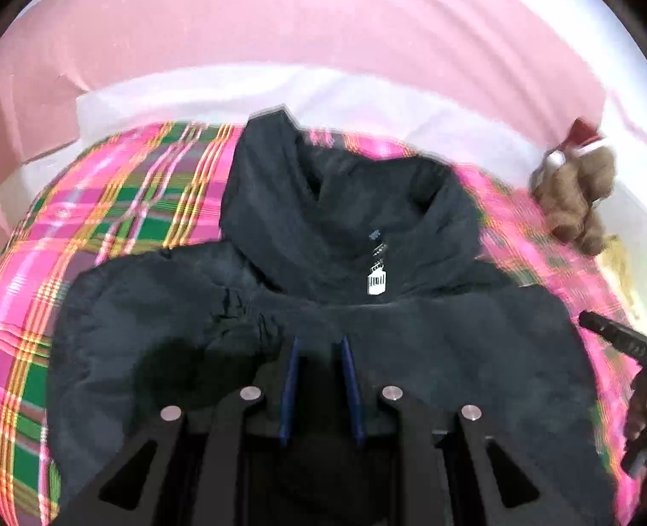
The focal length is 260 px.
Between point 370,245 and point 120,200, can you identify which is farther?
point 120,200

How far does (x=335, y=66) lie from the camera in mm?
456

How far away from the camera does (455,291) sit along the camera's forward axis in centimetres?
22.7

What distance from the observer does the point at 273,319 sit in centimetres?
13.3

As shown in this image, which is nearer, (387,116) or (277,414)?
(277,414)

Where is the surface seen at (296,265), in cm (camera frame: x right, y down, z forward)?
(-2.2, 0.2, 20.7)

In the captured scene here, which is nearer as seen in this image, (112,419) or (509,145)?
(112,419)

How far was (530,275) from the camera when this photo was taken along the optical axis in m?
0.358

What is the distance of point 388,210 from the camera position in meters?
0.259

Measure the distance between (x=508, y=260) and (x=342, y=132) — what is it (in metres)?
0.447

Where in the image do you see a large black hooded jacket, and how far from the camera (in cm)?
(364, 254), 22.5 cm

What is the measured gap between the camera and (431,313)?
0.495 feet

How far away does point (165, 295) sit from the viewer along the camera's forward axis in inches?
4.97

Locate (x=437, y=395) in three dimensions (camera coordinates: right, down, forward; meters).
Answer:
(0.058, 0.066, 0.112)

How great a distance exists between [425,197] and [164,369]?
296mm

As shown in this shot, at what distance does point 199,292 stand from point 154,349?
0.042 metres

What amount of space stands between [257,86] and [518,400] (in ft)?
2.116

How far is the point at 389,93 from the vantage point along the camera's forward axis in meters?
0.507
